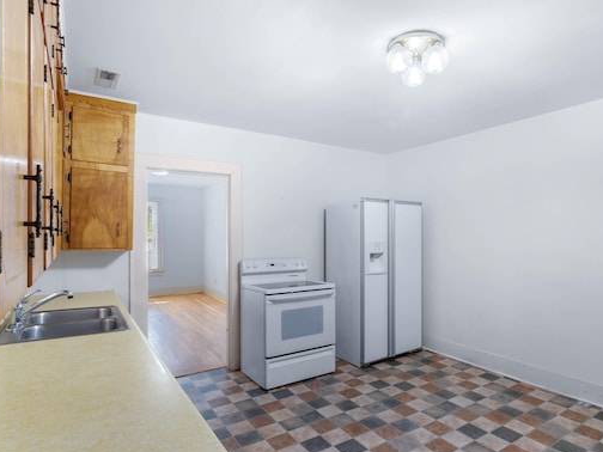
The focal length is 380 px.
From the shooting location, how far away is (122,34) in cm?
199

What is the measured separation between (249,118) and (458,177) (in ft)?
6.92

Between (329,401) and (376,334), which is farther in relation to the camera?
(376,334)

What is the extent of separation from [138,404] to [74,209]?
1.98 m

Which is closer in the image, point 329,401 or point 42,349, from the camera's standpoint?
point 42,349

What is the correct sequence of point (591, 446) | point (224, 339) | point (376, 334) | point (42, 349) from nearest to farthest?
point (42, 349), point (591, 446), point (376, 334), point (224, 339)

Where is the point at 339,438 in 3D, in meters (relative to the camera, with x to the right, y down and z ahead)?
(0.24, 1.33, 2.31)

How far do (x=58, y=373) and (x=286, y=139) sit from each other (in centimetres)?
297

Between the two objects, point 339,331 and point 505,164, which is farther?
point 339,331

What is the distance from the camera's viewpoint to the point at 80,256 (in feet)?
9.90

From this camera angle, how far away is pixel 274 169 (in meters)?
3.86

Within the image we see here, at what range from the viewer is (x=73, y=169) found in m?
2.70

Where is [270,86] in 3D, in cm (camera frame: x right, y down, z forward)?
(-20, -94, 259)

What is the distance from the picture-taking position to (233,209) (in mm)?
3601

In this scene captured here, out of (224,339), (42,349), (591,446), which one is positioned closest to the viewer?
(42,349)

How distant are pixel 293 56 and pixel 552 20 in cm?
129

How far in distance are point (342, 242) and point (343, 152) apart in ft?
3.68

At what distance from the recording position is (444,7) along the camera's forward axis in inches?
63.9

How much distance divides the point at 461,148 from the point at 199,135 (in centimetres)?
251

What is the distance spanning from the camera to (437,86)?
97.9 inches

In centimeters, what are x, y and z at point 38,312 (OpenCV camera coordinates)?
(-153, 51, 234)

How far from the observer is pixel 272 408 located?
2.75m

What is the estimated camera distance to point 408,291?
3847 mm
